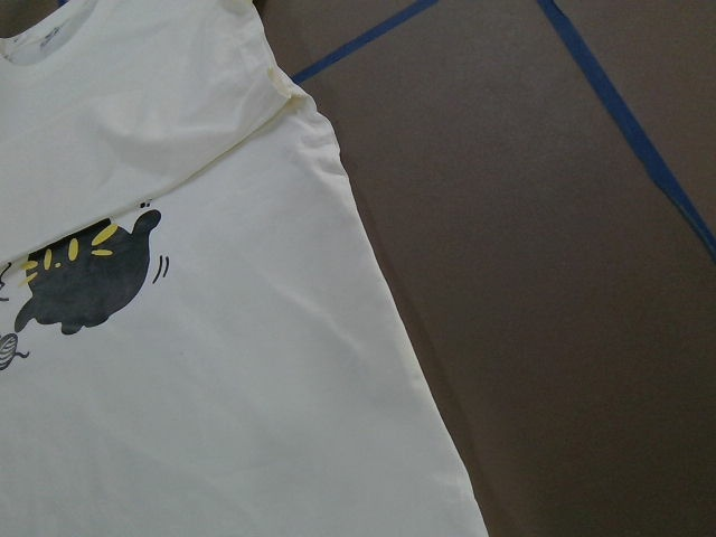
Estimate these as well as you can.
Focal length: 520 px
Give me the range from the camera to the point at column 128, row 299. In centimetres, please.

38.6 cm

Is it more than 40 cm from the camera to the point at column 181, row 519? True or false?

false

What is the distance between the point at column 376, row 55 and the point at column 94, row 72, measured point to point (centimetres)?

29.8 cm

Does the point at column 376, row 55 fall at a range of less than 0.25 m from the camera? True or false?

false

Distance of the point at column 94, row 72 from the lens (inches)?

19.5 in

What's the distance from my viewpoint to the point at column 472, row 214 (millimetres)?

304 mm

